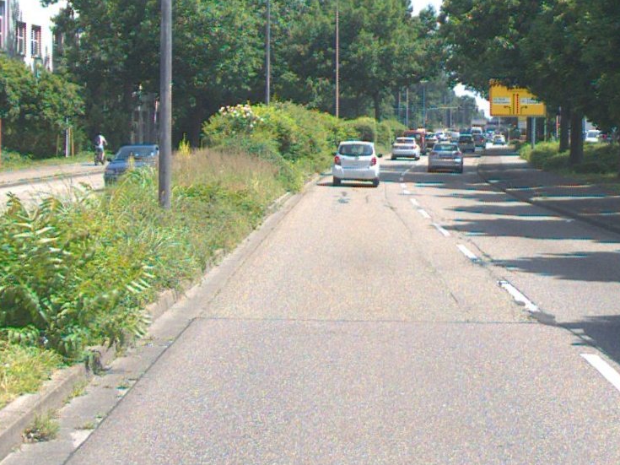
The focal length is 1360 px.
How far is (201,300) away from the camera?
545 inches

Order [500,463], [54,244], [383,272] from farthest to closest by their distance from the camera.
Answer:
[383,272] → [54,244] → [500,463]

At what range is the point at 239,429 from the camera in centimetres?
763

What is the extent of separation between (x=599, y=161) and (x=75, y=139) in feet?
108

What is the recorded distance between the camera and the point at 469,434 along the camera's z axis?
7.54 metres

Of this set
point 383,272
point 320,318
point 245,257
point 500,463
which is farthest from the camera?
point 245,257

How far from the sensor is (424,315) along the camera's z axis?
511 inches

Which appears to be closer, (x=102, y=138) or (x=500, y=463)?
(x=500, y=463)

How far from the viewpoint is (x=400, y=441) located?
24.0ft

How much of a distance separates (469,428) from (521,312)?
18.6 ft

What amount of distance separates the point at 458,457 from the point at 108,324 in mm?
3170

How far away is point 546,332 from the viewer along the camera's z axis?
38.5 ft

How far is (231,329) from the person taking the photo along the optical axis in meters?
11.6

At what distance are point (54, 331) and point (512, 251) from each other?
45.1 feet

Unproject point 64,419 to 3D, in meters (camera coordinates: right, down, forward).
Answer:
(-1.38, 1.00, 7.86)

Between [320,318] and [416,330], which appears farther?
[320,318]

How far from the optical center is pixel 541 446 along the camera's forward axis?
7.26 metres

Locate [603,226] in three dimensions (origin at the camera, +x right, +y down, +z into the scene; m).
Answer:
(6.17, -0.11, 28.34)

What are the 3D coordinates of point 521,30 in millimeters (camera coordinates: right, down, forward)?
(8912, -8098, 56663)

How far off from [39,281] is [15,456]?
222 cm

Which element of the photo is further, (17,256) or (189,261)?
(189,261)

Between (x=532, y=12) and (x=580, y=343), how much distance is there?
145 feet

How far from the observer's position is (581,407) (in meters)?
8.27
